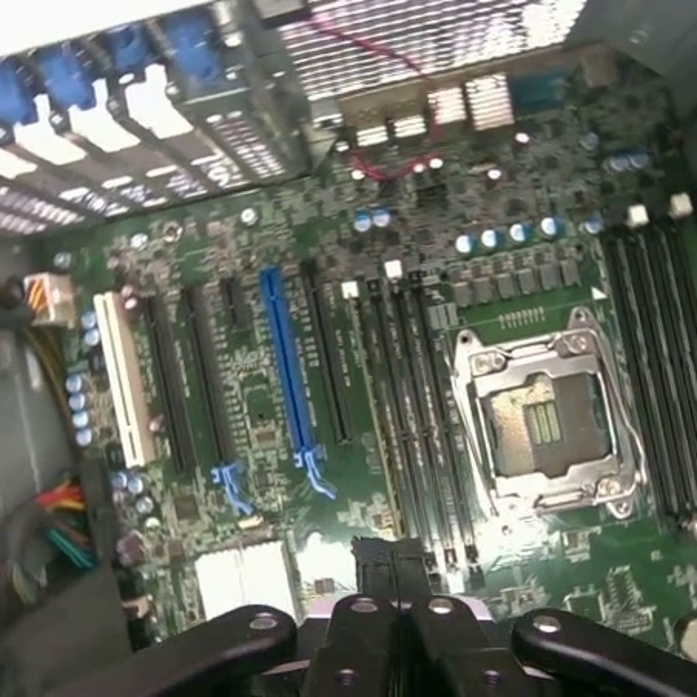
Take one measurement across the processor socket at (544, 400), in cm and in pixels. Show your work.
Physical size ~ 8.2 cm
Opposite edges: (532, 337), (565, 507)
Size in pixels = sqrt((565 - 532)**2 + (507 - 337)**2) = 173 px
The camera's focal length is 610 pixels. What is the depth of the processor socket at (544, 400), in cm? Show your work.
Depth = focal length * physical size / size in pixels = 610 * 8.2 / 173 = 28.9 cm
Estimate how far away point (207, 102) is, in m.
0.20
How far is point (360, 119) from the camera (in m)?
0.28
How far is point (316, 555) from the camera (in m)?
0.30
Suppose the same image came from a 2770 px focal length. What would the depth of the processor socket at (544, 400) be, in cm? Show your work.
Depth = focal length * physical size / size in pixels = 2770 * 8.2 / 173 = 131.3 cm
